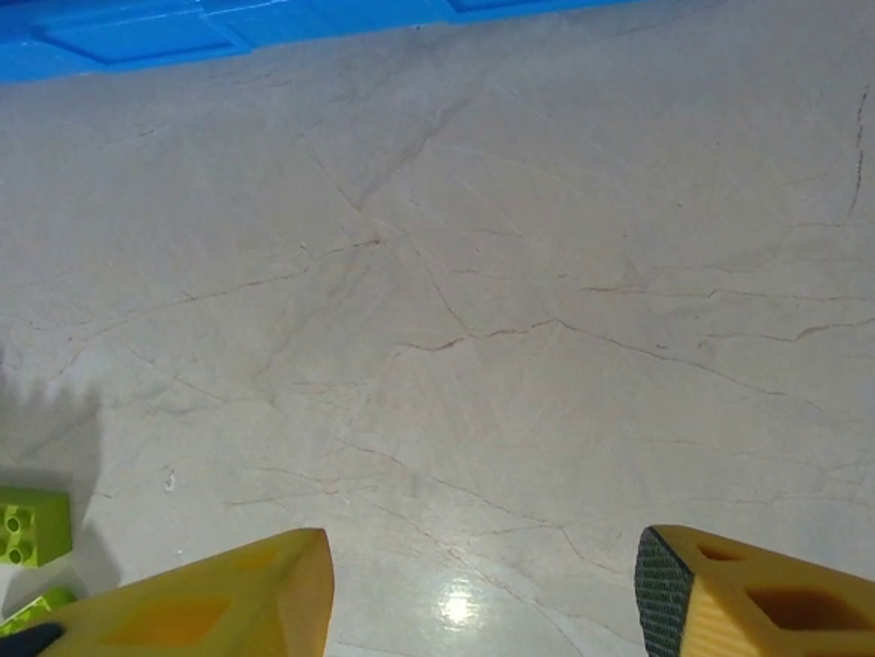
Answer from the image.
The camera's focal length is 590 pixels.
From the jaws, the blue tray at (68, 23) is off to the left as seen in the photo.
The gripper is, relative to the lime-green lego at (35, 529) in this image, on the right.
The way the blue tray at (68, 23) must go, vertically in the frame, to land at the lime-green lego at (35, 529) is down.
